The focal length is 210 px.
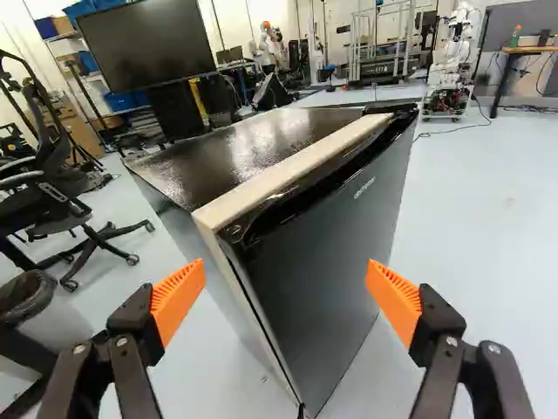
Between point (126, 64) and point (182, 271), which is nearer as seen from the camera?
point (182, 271)

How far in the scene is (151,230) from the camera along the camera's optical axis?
63.15 inches

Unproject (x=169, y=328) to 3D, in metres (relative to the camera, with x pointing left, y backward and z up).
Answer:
(0.073, -0.128, -0.068)

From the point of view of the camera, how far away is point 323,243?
29.5 centimetres

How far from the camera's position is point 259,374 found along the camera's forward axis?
2.419ft

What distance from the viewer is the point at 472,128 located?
7.830ft

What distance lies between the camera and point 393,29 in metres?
5.605

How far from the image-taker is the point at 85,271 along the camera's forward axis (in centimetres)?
133.6

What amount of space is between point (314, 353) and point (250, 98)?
6773 mm

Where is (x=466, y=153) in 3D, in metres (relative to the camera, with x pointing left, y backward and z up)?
(-1.669, -1.929, 0.612)

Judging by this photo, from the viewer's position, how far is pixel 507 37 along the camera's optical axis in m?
2.280

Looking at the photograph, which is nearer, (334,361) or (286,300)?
(286,300)

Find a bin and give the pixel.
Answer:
[44,315]

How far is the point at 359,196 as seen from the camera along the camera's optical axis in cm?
33.1

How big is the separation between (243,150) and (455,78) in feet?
10.605

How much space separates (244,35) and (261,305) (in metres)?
7.735

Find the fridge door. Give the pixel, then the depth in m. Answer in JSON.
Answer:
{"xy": [327, 252], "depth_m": 0.316}

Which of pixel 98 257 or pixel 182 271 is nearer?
pixel 182 271

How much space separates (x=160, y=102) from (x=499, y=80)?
4.701 m
